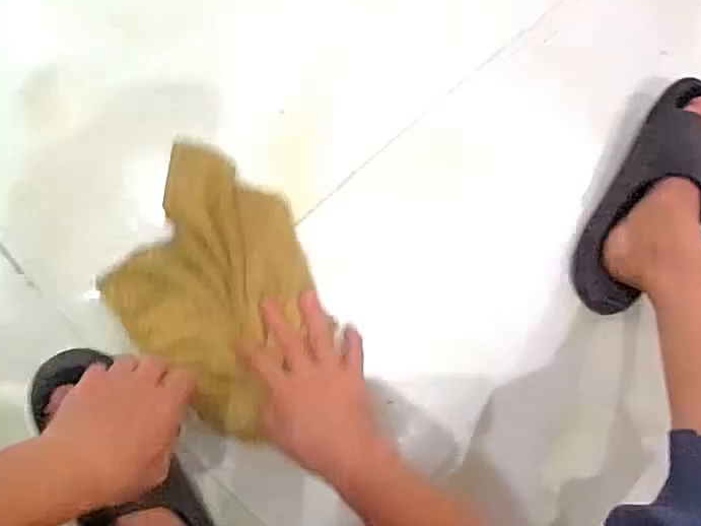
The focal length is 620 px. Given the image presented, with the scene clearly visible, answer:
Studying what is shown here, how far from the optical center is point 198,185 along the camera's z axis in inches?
21.63

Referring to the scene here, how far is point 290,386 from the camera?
0.508 metres

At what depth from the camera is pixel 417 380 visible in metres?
0.598

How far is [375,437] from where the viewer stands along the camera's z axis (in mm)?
467

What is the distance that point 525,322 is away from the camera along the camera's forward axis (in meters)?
0.600

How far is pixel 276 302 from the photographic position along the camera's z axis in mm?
550

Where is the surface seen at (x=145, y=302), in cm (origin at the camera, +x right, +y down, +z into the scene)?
(-18.1, 3.2, 53.0)

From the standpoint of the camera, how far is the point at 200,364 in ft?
1.746

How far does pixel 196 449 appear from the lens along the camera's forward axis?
0.545 metres

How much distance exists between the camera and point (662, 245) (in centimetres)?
52.5
